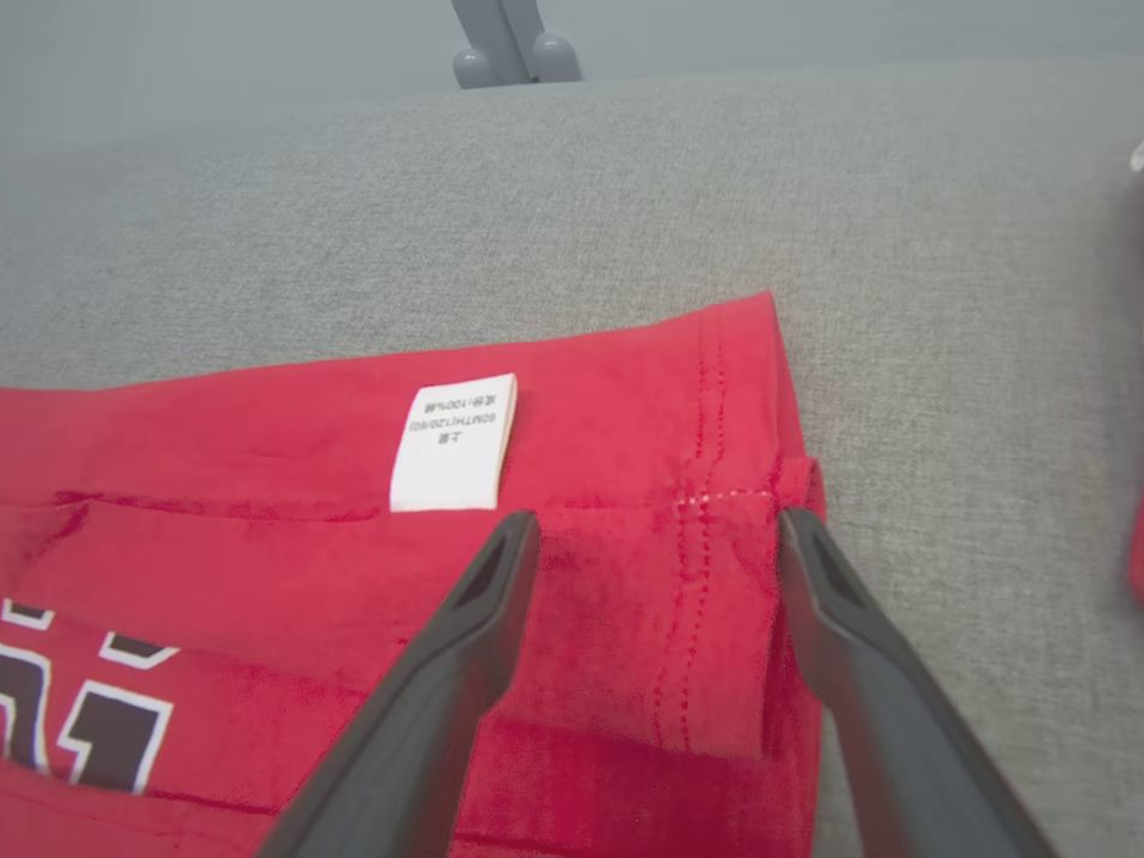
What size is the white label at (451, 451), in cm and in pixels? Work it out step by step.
True size: about 3.1 cm
Endpoints: (440, 510), (466, 382)
Apparent size = sqrt((466 - 440)^2 + (510 - 382)^2) = 131 px
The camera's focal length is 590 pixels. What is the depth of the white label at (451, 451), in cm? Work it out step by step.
Distance from the camera = focal length * true size / apparent size = 590 * 3.1 / 131 = 14.0 cm
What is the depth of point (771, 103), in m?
0.22
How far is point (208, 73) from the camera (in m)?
0.59
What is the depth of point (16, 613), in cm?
14.9
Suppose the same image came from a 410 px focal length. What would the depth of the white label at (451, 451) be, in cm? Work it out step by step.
Distance from the camera = focal length * true size / apparent size = 410 * 3.1 / 131 = 9.7 cm
